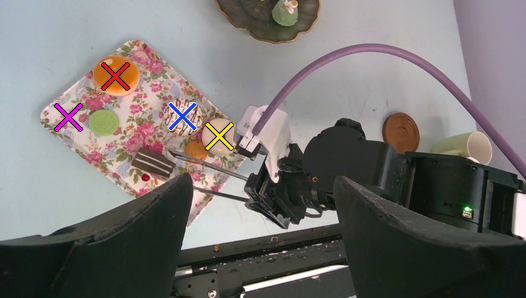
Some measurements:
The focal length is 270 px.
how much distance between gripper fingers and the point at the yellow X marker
14.1 inches
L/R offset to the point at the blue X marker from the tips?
5.5 inches left
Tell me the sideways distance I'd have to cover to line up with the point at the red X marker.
9.6 inches left
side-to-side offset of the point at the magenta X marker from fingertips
12.5 inches left
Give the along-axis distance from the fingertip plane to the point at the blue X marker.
10.2 inches
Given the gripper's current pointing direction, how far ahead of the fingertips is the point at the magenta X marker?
9.3 inches
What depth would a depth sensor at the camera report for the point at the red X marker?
17.3 inches
